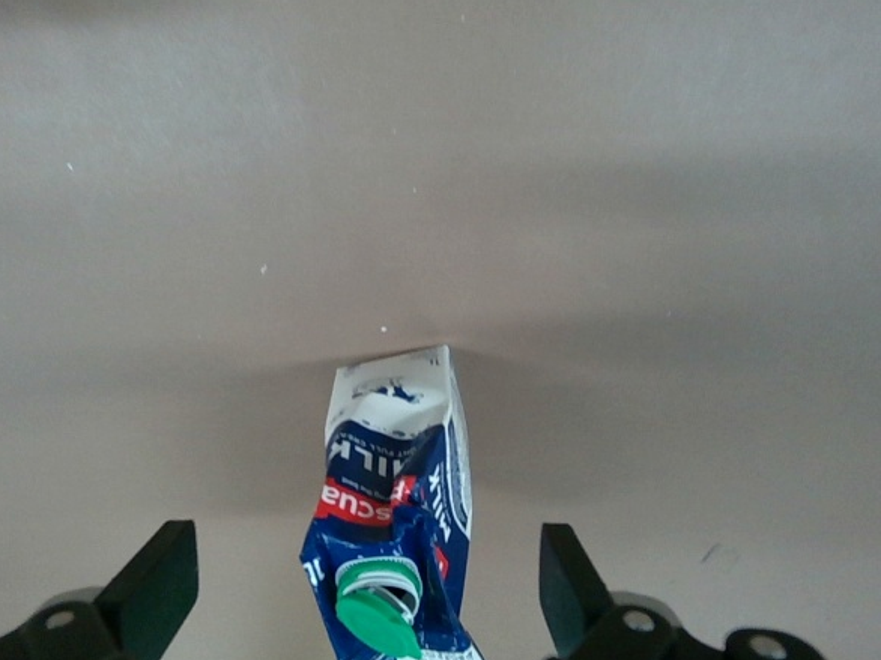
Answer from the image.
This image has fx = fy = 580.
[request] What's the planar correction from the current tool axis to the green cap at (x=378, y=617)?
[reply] 1 mm right, 35 mm down
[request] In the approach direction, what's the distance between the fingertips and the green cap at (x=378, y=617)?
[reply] Around 28 mm
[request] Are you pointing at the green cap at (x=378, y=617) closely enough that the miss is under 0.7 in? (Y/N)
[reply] N
